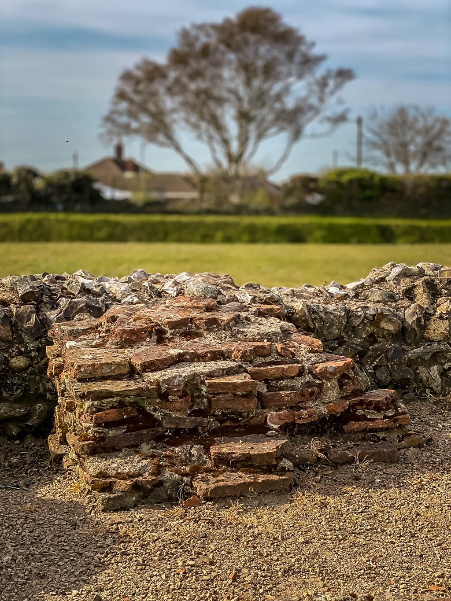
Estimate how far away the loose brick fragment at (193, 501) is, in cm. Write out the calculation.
Edges: (181, 503), (201, 499)
True span ≈ 9.6 cm
Span in pixels = √((201 − 181)² + (503 − 499)²) = 20 px
Focal length ≈ 610 px
Depth = focal length × true span ÷ span in pixels = 610 × 9.6 ÷ 20 = 292.8 cm
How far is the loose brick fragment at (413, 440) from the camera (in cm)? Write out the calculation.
Edges: (398, 443), (432, 440)
True span ≈ 20.1 cm
Span in pixels = √((432 − 398)² + (443 − 440)²) = 34 px
Depth = focal length × true span ÷ span in pixels = 610 × 20.1 ÷ 34 = 360.6 cm
